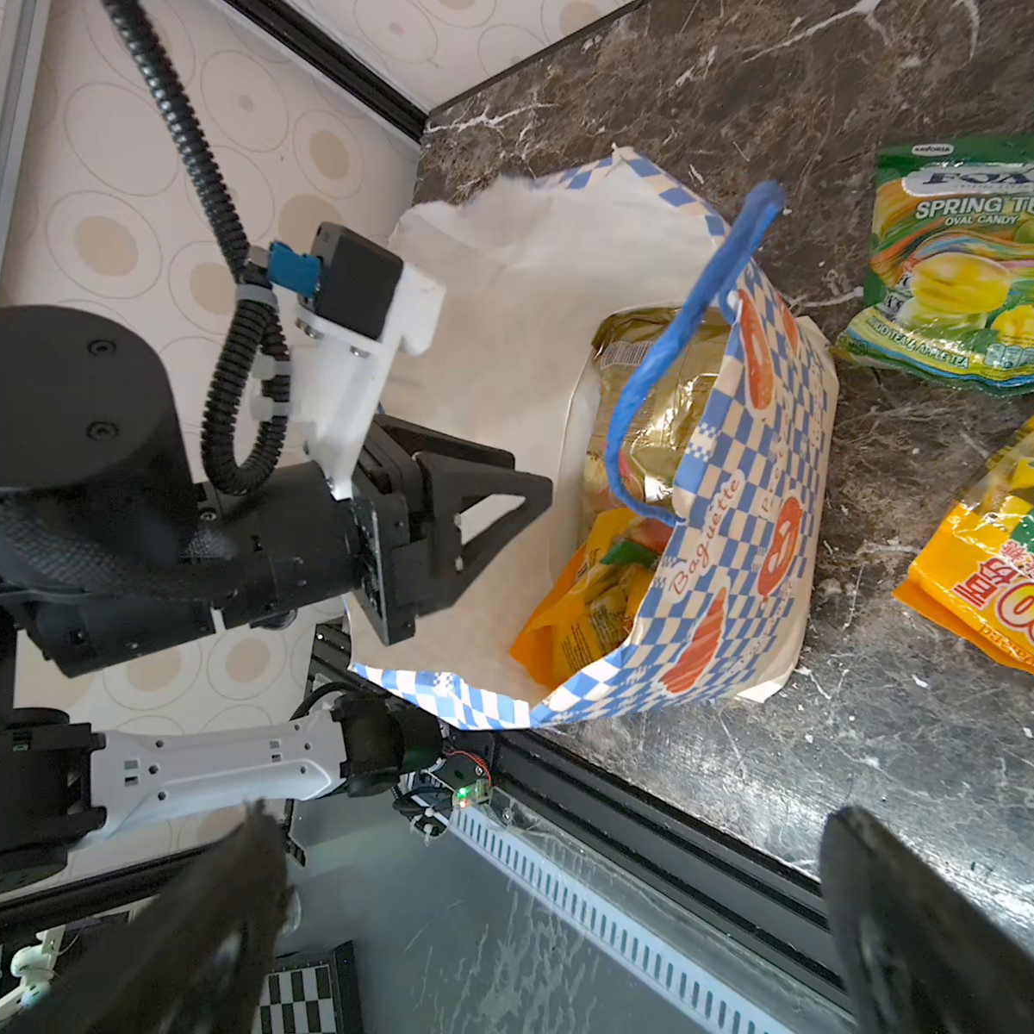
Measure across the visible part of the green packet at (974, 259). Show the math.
True size ~ 15.5 cm
Edges: (947, 382), (1002, 137)
Apparent size = sqrt((1002 - 947)**2 + (382 - 137)**2) = 251 px
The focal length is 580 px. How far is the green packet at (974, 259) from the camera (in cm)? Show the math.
Distance = focal length * true size / apparent size = 580 * 15.5 / 251 = 35.8 cm
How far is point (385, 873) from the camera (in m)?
0.698
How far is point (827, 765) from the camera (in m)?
0.403
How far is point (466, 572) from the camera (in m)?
0.265
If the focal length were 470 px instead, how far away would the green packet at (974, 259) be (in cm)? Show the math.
Distance = focal length * true size / apparent size = 470 * 15.5 / 251 = 29.0 cm
